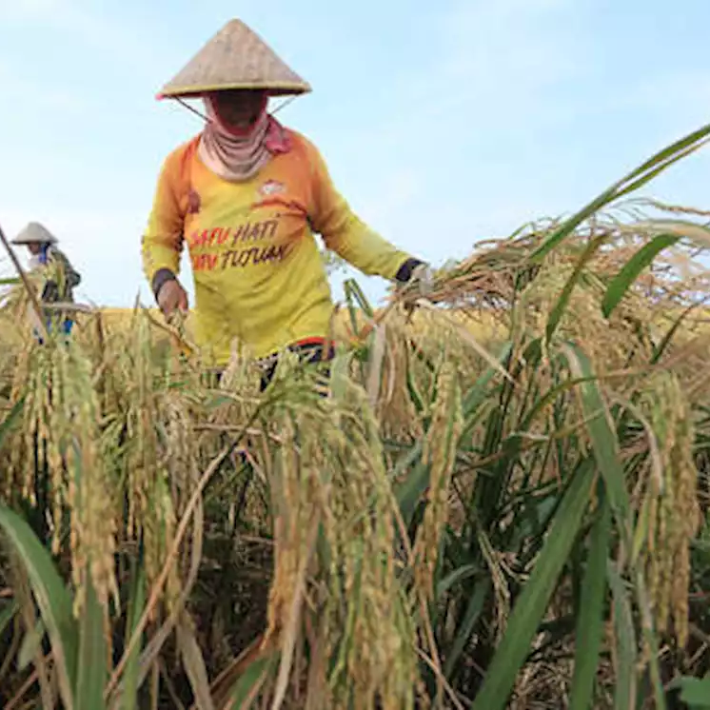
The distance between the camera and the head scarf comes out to 3.68 m.
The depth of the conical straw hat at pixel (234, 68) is 3.66 m.
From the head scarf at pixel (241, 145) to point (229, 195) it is 0.14 m.
